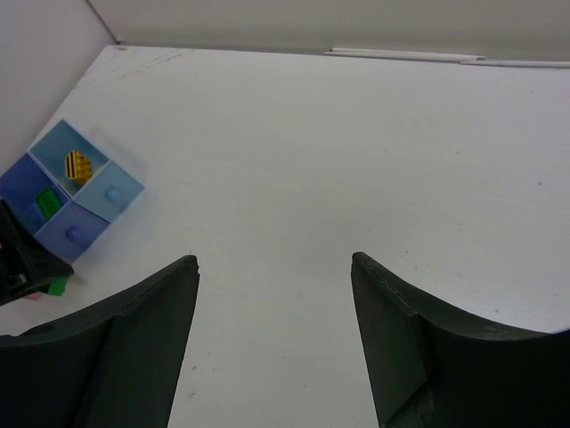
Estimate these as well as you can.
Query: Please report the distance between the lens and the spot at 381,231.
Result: 16.0 inches.
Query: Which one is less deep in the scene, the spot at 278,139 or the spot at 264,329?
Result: the spot at 264,329
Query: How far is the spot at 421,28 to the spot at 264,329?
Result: It comes to 17.9 inches.
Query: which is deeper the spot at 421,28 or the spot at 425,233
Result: That would be the spot at 421,28.
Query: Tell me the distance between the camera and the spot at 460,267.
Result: It's roughly 14.4 inches from the lens.
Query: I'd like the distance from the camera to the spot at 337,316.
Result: 14.8 inches or so.
